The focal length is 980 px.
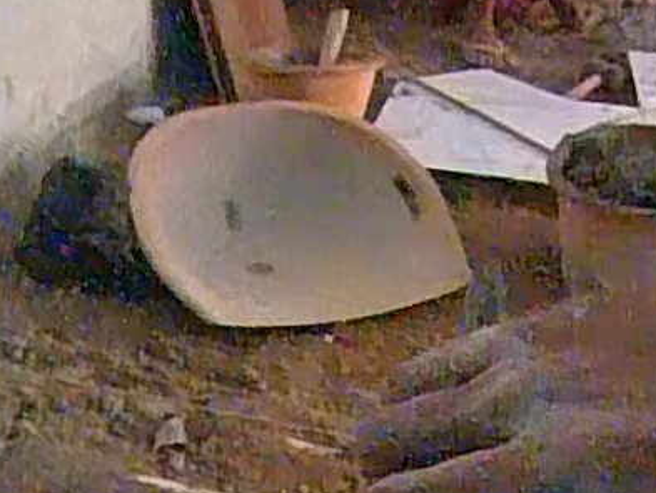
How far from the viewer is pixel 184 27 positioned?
1625 millimetres

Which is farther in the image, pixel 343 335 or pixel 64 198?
pixel 64 198

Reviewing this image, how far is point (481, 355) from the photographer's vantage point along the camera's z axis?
1.18 metres

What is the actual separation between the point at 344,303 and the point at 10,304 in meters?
0.63

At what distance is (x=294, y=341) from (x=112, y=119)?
0.75 m

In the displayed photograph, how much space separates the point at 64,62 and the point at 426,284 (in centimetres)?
68.6

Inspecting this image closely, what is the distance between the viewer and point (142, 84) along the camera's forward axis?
1623mm

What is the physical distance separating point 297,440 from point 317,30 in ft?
1.75

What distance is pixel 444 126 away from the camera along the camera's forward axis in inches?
75.29

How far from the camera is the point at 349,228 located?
151.3 centimetres

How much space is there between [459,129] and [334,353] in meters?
0.97

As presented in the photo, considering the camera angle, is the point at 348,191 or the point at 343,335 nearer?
the point at 343,335

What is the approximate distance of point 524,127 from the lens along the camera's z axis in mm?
1859

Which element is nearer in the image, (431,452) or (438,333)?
(431,452)

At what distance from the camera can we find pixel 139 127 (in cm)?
174.1

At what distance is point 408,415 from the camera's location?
1056 mm

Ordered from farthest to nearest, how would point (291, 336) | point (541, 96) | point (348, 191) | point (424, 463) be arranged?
point (541, 96), point (348, 191), point (291, 336), point (424, 463)

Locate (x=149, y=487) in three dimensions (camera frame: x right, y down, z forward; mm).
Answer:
(-163, 220, 885)

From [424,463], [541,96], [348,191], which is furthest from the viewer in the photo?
[541,96]

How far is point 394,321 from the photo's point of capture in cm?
120.6

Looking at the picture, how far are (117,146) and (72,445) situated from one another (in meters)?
0.94

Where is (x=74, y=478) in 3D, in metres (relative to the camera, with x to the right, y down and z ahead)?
(-0.229, 0.209, 0.871)

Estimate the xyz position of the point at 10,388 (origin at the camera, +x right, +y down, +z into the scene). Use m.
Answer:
(-0.337, 0.151, 1.023)
